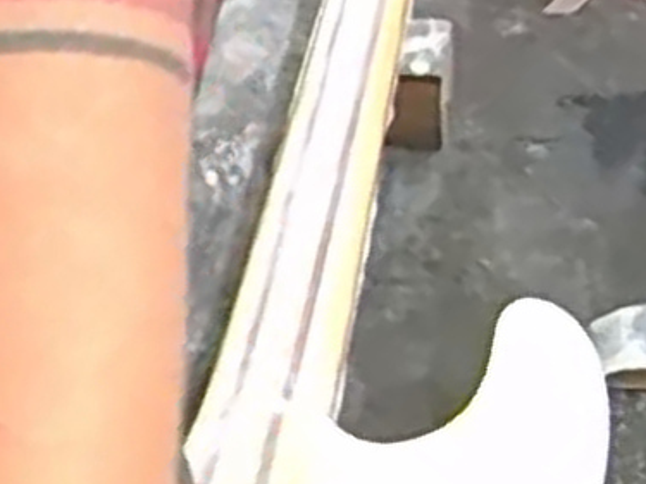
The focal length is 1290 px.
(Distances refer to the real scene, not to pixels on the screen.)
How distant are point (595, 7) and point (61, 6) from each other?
0.612 metres

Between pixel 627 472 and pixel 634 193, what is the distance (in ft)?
0.591

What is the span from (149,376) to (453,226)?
439mm

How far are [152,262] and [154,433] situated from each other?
0.113 feet

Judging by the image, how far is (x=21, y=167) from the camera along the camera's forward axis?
0.246 m

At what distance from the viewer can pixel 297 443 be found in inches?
19.84

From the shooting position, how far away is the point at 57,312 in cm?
24.3

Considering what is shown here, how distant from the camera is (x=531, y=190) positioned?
2.286 feet

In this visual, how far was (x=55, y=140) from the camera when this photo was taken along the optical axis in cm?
24.9

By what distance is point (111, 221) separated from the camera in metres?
0.254

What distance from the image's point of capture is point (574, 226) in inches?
26.42

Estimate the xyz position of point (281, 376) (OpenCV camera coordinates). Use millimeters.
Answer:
(-17, 55, 535)

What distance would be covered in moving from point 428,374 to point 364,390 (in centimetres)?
3.1

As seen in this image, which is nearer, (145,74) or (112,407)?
(112,407)

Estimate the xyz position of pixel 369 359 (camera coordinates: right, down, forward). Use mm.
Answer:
(22, 56, 624)

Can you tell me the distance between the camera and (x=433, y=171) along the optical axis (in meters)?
0.718

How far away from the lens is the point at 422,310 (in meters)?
0.639

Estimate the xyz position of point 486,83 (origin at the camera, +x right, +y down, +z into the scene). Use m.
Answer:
(0.097, -0.094, 0.764)

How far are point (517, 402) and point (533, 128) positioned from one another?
0.871 ft
